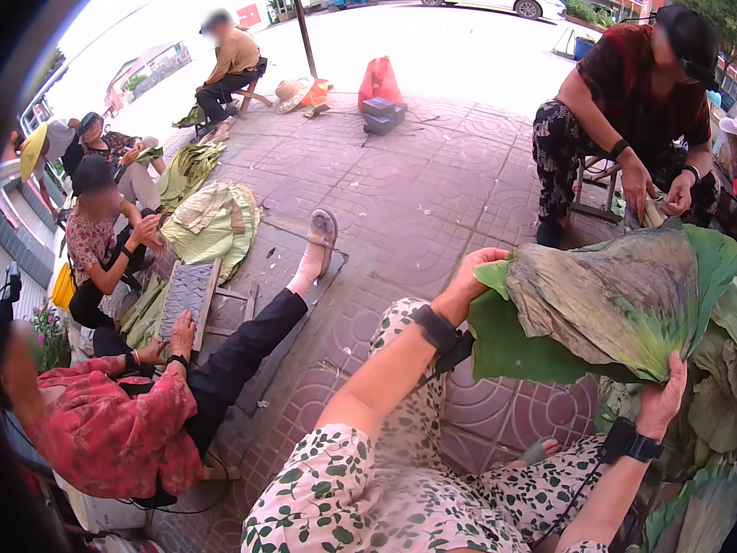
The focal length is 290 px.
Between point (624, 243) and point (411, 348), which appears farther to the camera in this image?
point (624, 243)

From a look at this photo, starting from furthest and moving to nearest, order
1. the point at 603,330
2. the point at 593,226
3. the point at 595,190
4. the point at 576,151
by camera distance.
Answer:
the point at 595,190
the point at 593,226
the point at 576,151
the point at 603,330

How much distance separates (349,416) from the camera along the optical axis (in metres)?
0.304

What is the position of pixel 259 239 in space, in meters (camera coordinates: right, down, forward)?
(-0.471, -0.160, 1.152)

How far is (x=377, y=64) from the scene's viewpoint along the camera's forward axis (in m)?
1.303

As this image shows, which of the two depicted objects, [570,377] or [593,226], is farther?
[593,226]

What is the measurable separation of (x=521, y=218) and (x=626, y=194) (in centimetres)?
48.9

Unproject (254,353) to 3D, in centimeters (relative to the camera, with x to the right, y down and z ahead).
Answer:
(-30.4, 19.3, 68.0)

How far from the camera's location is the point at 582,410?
0.584m

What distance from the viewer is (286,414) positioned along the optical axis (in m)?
0.750

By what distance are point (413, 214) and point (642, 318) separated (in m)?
0.866

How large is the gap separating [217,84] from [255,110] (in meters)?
0.448

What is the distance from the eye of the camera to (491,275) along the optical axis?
1.022 ft

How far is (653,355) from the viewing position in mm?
222

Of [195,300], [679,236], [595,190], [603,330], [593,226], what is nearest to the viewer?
[603,330]

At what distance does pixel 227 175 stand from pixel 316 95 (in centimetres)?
84.4

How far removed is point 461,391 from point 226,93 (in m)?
2.514

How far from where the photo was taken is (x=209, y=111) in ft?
6.080

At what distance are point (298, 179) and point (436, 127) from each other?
30.45 inches

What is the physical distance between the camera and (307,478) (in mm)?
183

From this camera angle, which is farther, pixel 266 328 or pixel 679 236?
pixel 266 328

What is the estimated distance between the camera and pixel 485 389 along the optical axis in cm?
67.6

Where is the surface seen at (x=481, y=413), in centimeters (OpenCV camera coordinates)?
(28.8, 36.5, 64.7)
